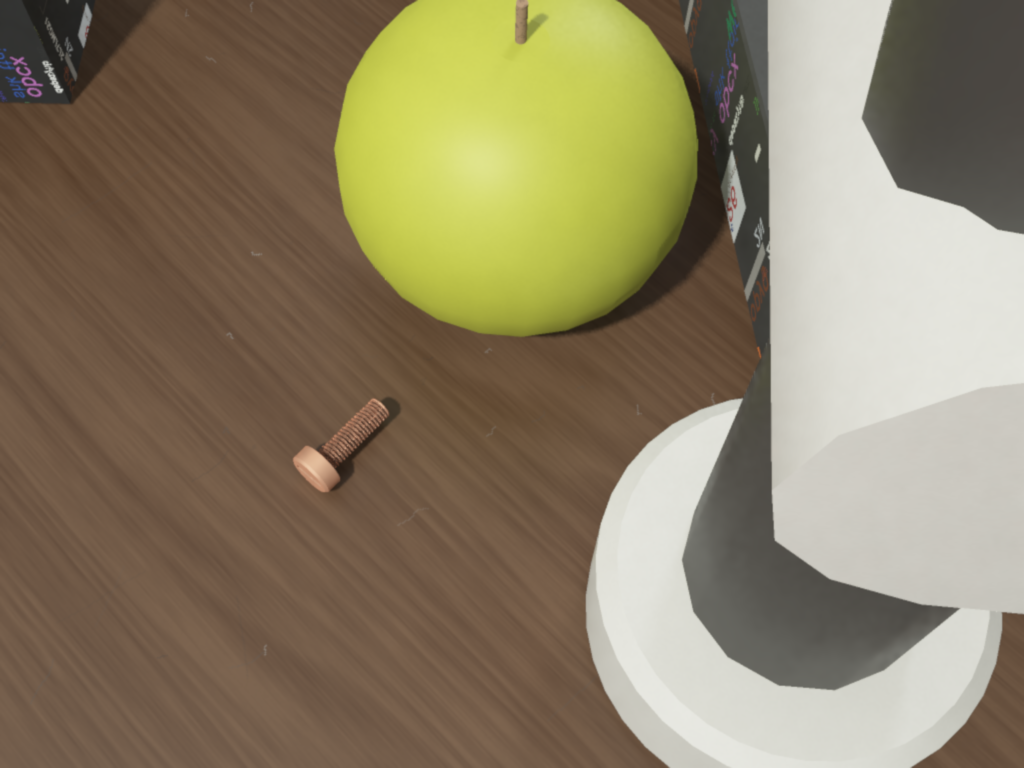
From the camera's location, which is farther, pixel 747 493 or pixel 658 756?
pixel 658 756

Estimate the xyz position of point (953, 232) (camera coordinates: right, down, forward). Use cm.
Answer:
(3.9, -1.3, 10.3)

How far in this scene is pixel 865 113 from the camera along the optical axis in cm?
11.6

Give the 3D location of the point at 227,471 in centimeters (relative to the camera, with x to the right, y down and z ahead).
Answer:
(-6.8, 2.1, 28.1)

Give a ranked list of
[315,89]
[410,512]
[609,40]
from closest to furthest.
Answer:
[609,40]
[410,512]
[315,89]

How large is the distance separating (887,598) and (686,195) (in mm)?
117

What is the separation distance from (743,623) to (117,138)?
0.22 m

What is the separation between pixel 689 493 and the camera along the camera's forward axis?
0.798 ft

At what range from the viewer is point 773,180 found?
134mm

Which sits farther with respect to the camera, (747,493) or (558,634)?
(558,634)

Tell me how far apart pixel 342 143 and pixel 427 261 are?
0.04 meters

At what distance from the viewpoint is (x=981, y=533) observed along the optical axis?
4.82 inches

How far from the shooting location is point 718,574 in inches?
8.22

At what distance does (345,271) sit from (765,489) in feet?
0.54

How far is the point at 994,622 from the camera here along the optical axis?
9.20 inches

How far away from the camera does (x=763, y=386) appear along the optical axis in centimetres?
16.7

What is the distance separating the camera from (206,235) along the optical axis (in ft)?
1.02
